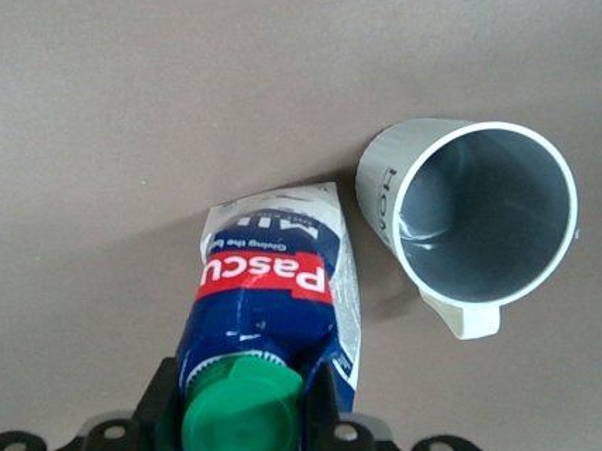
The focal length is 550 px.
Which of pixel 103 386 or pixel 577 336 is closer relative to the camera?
pixel 103 386

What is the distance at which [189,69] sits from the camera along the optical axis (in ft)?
0.981

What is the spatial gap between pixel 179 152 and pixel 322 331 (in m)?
0.187

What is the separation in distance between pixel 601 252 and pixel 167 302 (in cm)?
27.2

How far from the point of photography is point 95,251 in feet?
1.045

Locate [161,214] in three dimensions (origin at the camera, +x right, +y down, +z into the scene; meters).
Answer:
(-0.082, -0.006, 0.317)

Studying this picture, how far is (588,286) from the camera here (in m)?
0.355

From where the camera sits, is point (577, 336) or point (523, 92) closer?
point (523, 92)

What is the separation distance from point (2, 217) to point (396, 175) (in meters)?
0.226

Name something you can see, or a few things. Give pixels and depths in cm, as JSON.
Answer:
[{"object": "milk", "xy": [274, 291], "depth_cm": 16.0}, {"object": "cup", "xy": [484, 213], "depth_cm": 30.9}]

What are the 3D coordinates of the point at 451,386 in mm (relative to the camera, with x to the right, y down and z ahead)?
(98, 105, 363)

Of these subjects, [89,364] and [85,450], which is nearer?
[85,450]

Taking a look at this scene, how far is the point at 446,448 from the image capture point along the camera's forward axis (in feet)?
0.368

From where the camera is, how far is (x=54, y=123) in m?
0.299

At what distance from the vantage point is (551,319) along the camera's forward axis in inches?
14.10

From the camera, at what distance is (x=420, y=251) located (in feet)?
1.057

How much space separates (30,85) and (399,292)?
0.247 m

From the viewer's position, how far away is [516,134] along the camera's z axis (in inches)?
8.99
